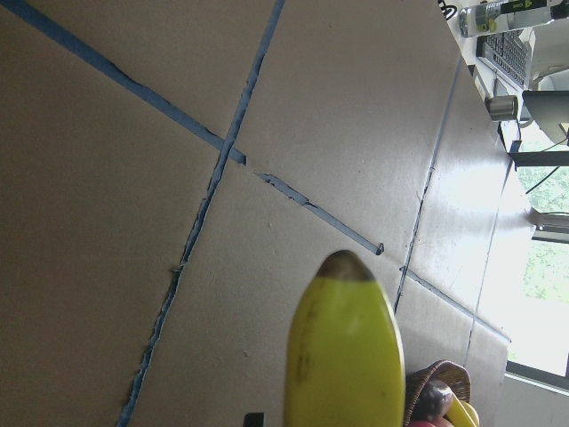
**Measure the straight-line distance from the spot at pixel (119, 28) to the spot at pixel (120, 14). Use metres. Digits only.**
0.009

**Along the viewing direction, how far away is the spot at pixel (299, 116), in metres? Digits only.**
0.422

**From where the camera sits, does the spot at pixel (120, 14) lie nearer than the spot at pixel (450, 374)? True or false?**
true

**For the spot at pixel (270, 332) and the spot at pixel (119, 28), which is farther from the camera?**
spot at pixel (270, 332)

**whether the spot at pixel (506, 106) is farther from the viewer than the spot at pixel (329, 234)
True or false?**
true

